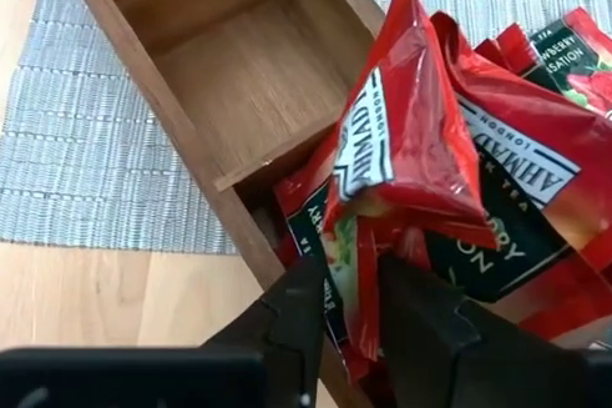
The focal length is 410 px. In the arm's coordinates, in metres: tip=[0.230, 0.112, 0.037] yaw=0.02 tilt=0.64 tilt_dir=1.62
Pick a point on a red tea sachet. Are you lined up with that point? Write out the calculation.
Red tea sachet: pixel (399, 131)
Where the gripper would land if lowered straight down: (349, 263)
Error right in the picture ≈ 0.007 m
Error up in the picture ≈ 0.021 m
Picture right, in the arm's axes = (cos(yaw), sin(yaw)) = (cos(0.02), sin(0.02)) = (1.000, 0.020)
Picture up, in the arm's axes = (-sin(yaw), cos(yaw)) = (-0.020, 1.000)
Move = error right · picture right + error up · picture up = 0.007 · (1.000, 0.020) + 0.021 · (-0.020, 1.000) = (0.007, 0.021) m
New position = tip + move = (0.230, 0.112) + (0.007, 0.021) = (0.237, 0.133) m
Distance to move = √(0.007² + 0.021²) = 0.022 m
Lined up (within 0.02 m)? 0.022 ≥ 0.02, so no
